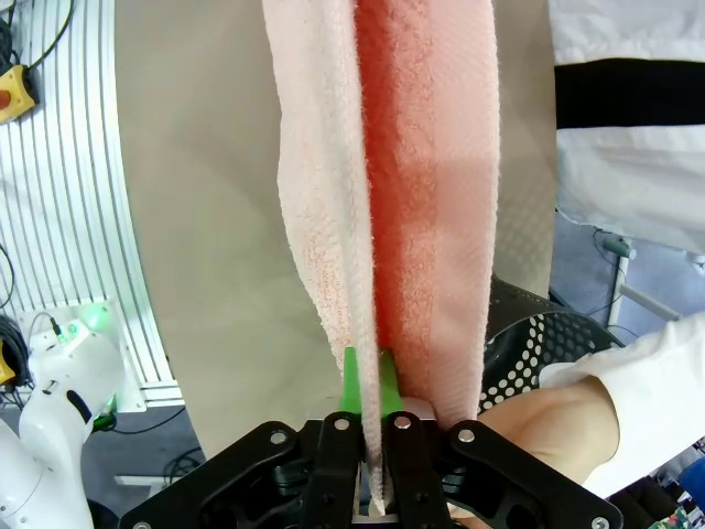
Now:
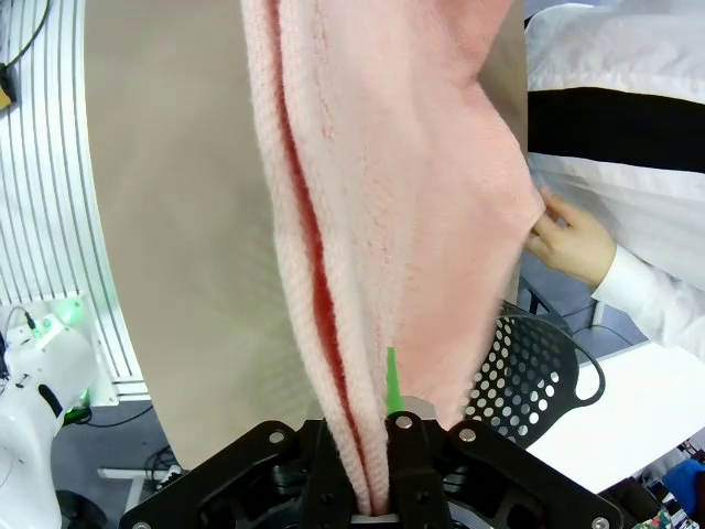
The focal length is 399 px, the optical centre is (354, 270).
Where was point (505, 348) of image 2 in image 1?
[538, 345]
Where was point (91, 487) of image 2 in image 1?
[108, 494]
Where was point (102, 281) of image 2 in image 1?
[131, 285]
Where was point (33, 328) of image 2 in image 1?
[59, 334]
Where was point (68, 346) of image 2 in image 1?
[96, 352]
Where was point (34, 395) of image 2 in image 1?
[63, 401]
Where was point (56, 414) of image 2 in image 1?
[85, 421]
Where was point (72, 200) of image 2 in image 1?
[99, 203]
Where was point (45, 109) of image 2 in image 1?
[71, 111]
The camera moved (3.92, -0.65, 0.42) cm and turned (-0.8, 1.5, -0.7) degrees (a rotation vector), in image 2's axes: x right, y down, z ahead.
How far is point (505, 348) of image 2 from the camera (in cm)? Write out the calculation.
Match in image 1: (538, 345)
Lens distortion: too large to triangulate
Depth by eye ≈ 55.9 cm
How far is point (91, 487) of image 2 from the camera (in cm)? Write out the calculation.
Match in image 1: (108, 494)
Lens distortion: too large to triangulate
Depth by eye ≈ 162.4 cm
